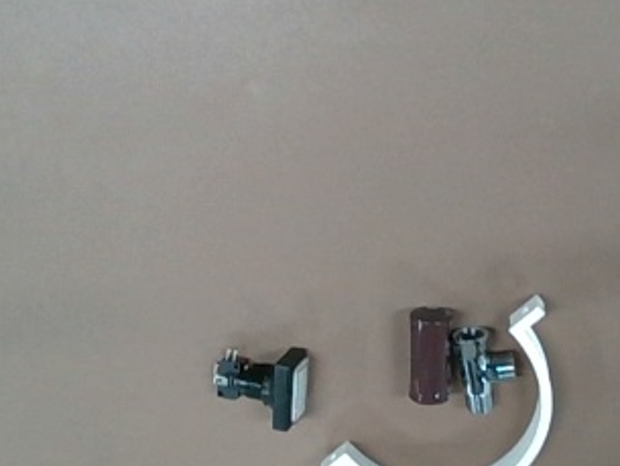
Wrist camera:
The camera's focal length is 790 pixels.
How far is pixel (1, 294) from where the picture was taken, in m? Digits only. 0.589
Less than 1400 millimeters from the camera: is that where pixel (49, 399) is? yes
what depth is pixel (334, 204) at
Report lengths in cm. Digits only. 52.9
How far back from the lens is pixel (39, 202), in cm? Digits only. 56.6
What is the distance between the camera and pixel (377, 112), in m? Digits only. 0.509
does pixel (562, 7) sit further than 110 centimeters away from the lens no
